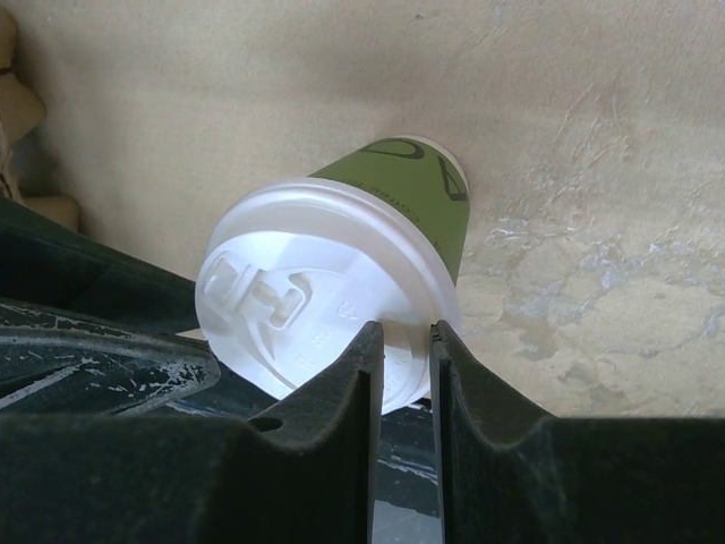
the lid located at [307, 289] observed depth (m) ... 0.15
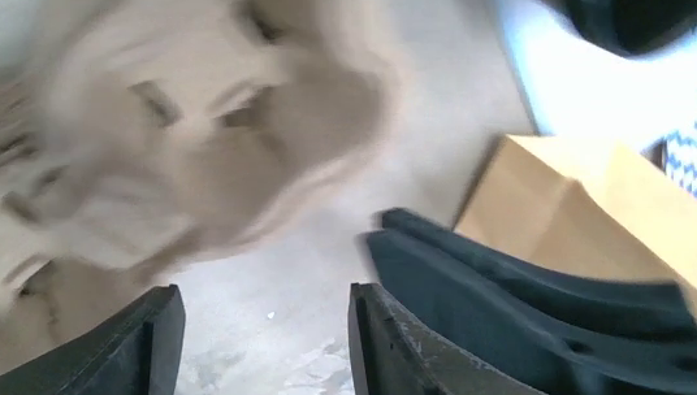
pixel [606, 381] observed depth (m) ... 0.18
